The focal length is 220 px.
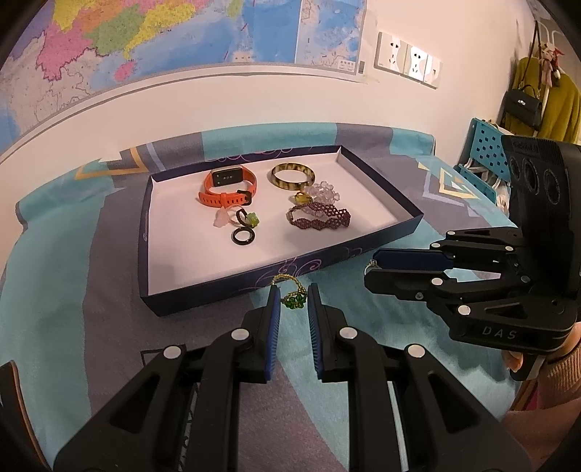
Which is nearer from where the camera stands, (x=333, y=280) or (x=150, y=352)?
(x=150, y=352)

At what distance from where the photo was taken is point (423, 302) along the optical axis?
0.184 metres

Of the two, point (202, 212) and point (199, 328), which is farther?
point (202, 212)

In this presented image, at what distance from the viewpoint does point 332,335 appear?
0.262 ft

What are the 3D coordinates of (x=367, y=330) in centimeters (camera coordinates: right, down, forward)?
(6.2, 8.0, 16.5)

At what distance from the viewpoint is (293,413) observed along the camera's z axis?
0.379 feet

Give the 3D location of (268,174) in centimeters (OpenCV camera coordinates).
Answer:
(-3.3, -8.5, 30.9)

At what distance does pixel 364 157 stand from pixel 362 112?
124 millimetres

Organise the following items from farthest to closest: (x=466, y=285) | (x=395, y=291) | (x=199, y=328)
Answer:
(x=199, y=328)
(x=395, y=291)
(x=466, y=285)

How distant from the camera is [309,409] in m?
0.118

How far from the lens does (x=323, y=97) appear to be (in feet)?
1.192

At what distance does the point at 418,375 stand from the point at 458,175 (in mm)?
556

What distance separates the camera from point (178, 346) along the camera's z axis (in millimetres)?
69

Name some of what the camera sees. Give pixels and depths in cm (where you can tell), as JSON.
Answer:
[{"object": "blue perforated rack", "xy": [487, 149]}, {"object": "dark blue tray", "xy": [145, 232], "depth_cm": 18.4}, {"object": "green-and-gold beaded ring", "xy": [292, 296]}, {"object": "tortoiseshell bangle", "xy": [292, 176]}, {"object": "purple beaded bracelet", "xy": [320, 218]}, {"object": "orange watch", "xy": [227, 187]}]

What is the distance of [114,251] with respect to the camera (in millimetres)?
187

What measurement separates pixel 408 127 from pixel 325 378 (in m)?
0.618

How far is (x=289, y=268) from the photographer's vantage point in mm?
179

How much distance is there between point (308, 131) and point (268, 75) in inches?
5.13
